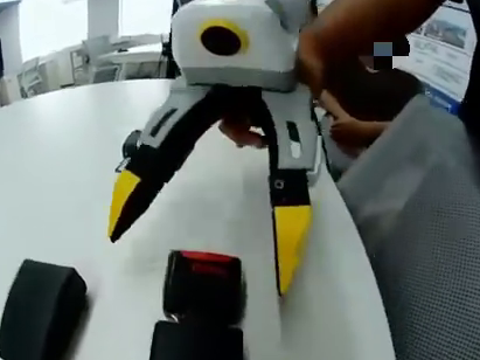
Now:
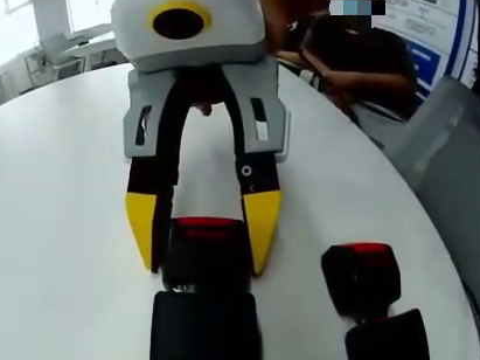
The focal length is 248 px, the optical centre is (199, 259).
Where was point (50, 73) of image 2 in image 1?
[90, 73]
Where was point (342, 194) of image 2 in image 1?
[244, 214]
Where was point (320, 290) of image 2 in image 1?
[160, 290]
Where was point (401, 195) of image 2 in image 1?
[331, 225]
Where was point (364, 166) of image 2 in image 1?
hidden
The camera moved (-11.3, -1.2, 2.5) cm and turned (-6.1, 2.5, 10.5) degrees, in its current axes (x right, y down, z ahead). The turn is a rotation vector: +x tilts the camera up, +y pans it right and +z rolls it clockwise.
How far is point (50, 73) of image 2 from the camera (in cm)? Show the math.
Match in image 1: (90, 73)
Lens distortion: too large to triangulate
Estimated depth ~ 257.0 cm
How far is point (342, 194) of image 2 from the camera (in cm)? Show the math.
Match in image 1: (244, 214)
Lens distortion: too large to triangulate
Estimated depth ~ 19.9 cm
